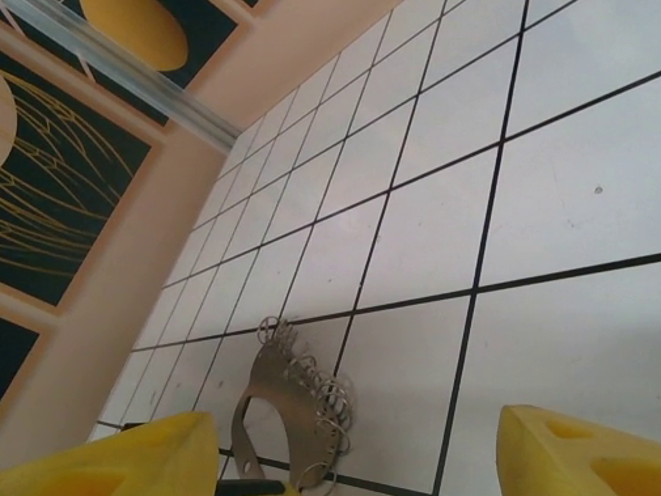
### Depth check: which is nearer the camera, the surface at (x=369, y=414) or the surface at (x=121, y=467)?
the surface at (x=121, y=467)

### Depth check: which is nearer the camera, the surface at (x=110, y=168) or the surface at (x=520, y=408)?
the surface at (x=520, y=408)

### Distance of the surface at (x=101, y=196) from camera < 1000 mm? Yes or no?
yes

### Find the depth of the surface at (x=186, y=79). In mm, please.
roughly 888 mm

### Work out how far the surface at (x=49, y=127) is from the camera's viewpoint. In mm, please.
roughly 810 mm

